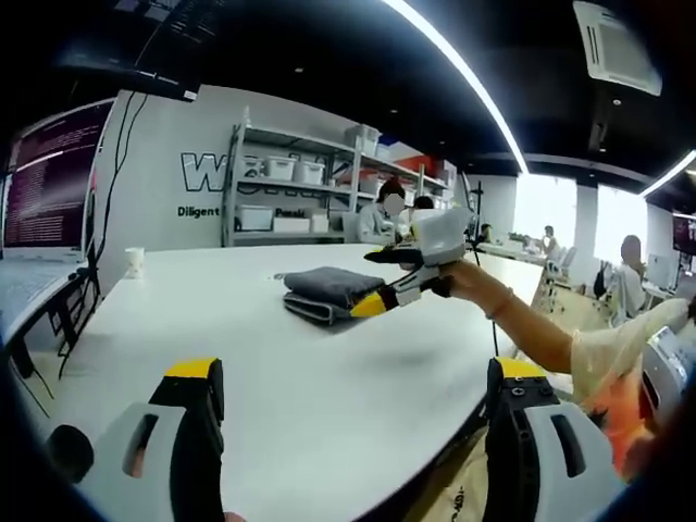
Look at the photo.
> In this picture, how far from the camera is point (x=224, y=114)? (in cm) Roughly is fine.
205 centimeters.
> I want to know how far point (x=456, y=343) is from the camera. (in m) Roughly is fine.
0.36 meters.
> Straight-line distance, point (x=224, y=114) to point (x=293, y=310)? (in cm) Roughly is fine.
283 centimeters.
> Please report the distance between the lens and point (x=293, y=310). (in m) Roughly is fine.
0.45 meters.
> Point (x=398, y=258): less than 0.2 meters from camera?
No.
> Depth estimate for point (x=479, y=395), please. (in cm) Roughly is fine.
23 centimeters.
